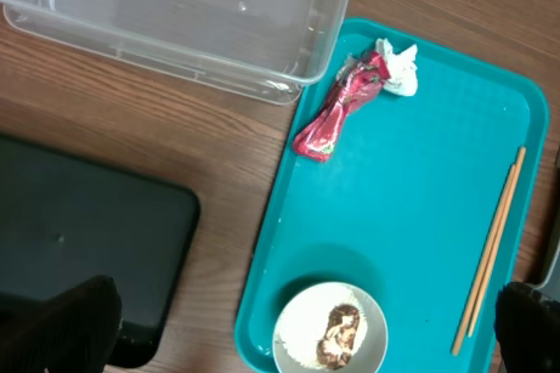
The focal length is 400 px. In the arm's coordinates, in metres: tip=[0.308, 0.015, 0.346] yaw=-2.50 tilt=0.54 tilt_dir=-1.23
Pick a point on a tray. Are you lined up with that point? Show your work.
Tray: at (377, 222)
Going straight down, the gripper lands at: (251, 205)
Gap right in the picture ≈ 0.146 m
Gap up in the picture ≈ -0.020 m
Picture right, in the arm's axes = (cos(yaw), sin(yaw)) = (cos(-2.50), sin(-2.50)) = (-0.801, -0.598)
Picture up, in the arm's axes = (-sin(yaw), cos(yaw)) = (0.598, -0.801)
Move = gap right * picture right + gap up * picture up = 0.146 * (-0.801, -0.598) + (-0.020) * (0.598, -0.801) = (-0.129, -0.071) m
Goal = tip + move = (0.308, 0.015) + (-0.129, -0.071) = (0.179, -0.056) m
Length of the move = sqrt((-0.129)^2 + (-0.071)^2) = 0.147 m
Lined up (within 0.02 m)? 0.147 >= 0.02, so no
